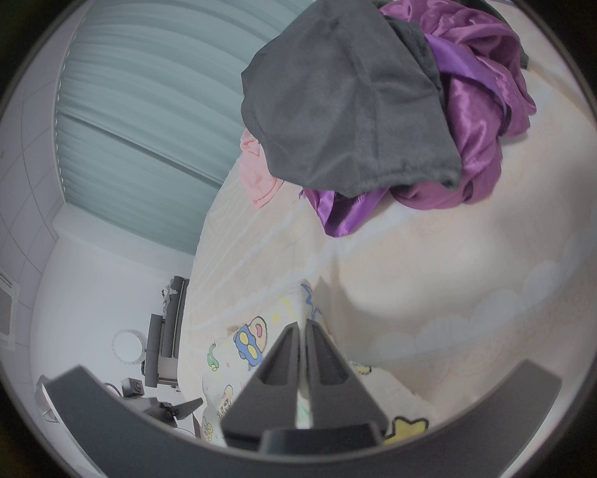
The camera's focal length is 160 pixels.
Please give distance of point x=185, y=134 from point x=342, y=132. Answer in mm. 1610 millimetres
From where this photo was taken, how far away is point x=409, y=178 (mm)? 48 millimetres
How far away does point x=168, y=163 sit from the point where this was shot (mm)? 1197 millimetres
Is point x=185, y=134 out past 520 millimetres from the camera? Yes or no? yes
